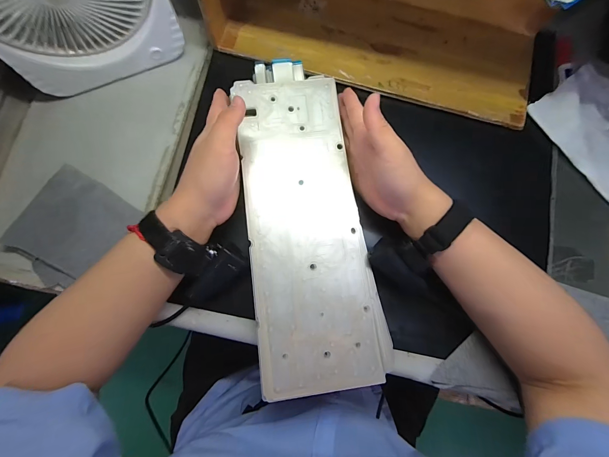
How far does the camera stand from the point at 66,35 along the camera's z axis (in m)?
0.339

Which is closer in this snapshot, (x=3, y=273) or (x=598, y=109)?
(x=3, y=273)

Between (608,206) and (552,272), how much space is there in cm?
12.7

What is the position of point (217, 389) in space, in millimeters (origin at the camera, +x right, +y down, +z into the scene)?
(-149, 277, 507)

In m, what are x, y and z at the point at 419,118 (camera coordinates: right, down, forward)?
(0.153, -0.147, 0.395)

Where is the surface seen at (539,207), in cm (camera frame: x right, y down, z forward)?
(31.5, -2.9, 39.6)

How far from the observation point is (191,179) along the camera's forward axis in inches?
11.11

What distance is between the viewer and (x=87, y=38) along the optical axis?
1.148 feet

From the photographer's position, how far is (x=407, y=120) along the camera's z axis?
0.391m

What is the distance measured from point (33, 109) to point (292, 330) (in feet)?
1.484

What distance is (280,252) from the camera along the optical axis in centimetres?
32.6

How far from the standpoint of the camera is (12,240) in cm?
35.0

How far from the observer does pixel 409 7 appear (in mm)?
421

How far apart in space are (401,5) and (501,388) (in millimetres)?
520

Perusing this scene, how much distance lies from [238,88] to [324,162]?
136 mm

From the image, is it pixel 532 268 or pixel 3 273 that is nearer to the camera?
pixel 532 268

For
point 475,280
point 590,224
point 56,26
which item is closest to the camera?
point 475,280

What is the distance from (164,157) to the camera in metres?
0.387

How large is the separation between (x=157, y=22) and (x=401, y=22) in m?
0.324

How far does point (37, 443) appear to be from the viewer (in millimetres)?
215

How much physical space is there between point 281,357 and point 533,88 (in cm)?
49.8

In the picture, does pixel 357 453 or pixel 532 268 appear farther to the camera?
pixel 357 453

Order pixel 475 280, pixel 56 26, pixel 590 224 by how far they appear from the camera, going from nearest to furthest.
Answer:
pixel 475 280
pixel 56 26
pixel 590 224
